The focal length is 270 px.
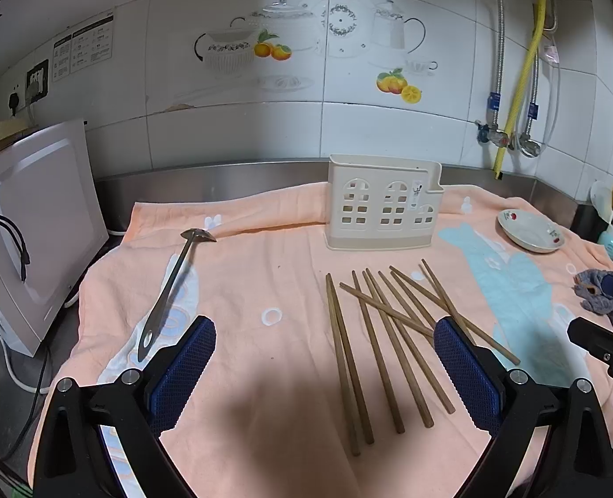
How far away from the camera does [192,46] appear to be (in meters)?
0.341

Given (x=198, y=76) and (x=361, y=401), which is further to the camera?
(x=198, y=76)

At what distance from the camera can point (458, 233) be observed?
50.0cm

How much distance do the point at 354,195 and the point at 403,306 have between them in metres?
0.173

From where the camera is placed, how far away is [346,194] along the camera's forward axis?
387 millimetres

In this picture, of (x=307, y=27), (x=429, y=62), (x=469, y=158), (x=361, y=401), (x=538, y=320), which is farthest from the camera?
(x=469, y=158)

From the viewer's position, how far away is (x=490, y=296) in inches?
13.13

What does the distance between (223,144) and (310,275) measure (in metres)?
0.285

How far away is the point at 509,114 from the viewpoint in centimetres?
46.2

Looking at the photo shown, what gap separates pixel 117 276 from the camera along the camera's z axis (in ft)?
1.018

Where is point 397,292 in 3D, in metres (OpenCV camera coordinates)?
(0.120, 0.058, 0.346)

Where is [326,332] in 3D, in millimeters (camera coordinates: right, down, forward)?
(21, 93, 292)

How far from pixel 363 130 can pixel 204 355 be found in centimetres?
48.4

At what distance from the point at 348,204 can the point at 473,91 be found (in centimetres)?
41.1

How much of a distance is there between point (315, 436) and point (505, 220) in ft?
2.008

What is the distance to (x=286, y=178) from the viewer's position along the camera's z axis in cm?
47.7

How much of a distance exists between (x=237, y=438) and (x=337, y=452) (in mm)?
84

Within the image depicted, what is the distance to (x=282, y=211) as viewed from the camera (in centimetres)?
46.6

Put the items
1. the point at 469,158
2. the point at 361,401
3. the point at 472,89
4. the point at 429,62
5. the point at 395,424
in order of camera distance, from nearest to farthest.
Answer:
the point at 395,424
the point at 361,401
the point at 429,62
the point at 472,89
the point at 469,158

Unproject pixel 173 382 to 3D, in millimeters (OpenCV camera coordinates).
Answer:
(-43, 43, 72)

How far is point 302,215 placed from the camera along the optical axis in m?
0.476

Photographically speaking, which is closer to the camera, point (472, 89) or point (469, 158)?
point (472, 89)

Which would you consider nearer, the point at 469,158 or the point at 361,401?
the point at 361,401
